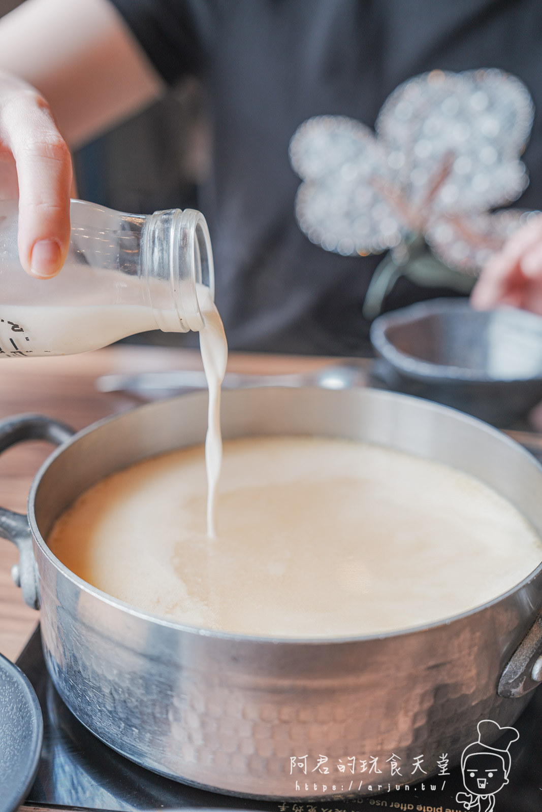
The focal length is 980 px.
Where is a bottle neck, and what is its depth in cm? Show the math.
Location: (176, 267)
Edges: (174, 209), (178, 331)
Apparent size = sqrt((178 - 174)**2 + (331 - 209)**2) = 122 px
True size ~ 3.8 cm
Distance from the camera = focal length * true size / apparent size = 980 * 3.8 / 122 = 30.5 cm
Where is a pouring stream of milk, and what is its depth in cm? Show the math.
Location: (215, 382)
Edges: (207, 288), (215, 536)
Apparent size = sqrt((215 - 207)**2 + (536 - 288)**2) = 248 px
True size ~ 8.9 cm
Distance from the camera = focal length * true size / apparent size = 980 * 8.9 / 248 = 35.2 cm
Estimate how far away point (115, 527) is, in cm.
36.4
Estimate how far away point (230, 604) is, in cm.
31.4
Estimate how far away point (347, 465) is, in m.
0.42
